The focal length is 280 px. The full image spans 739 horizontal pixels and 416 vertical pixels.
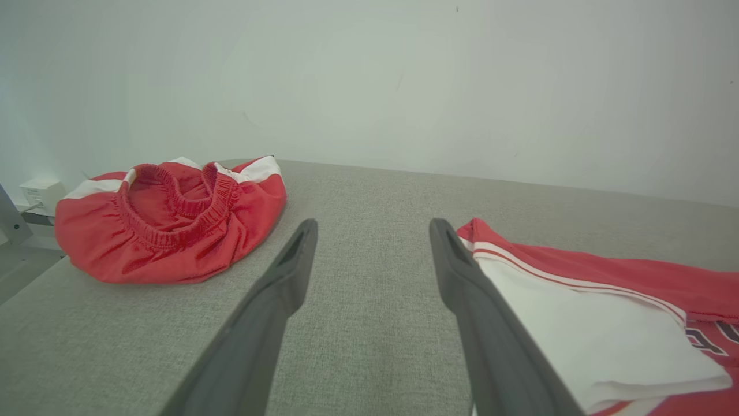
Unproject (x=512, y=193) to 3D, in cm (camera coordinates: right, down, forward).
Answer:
(20.2, -3.9, 39.5)

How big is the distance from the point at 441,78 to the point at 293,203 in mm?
389

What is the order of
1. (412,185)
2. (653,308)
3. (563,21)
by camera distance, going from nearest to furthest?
(653,308), (412,185), (563,21)

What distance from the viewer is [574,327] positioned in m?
0.210

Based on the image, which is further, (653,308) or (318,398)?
(653,308)

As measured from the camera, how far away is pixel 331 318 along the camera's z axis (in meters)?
0.206

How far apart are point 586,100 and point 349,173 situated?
0.490 meters

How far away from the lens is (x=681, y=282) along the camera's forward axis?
0.243 m

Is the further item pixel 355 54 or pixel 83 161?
pixel 83 161

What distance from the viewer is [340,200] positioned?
338mm

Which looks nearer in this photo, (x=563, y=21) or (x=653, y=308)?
(x=653, y=308)

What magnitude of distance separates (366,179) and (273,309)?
336 mm

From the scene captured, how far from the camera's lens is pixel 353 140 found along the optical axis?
59.2 cm

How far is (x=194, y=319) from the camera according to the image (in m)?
0.200

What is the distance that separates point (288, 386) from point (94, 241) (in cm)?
19.7

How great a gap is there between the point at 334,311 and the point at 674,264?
1.107ft

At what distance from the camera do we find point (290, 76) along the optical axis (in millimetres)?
539

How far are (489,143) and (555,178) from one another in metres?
0.174

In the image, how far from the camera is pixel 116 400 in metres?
0.156

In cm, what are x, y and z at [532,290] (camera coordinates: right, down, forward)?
(14.0, 6.1, 23.9)

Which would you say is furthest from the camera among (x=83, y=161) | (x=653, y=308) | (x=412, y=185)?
(x=83, y=161)

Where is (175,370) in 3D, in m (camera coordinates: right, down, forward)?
(-0.124, 0.095, 0.172)

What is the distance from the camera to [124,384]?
16.3 cm
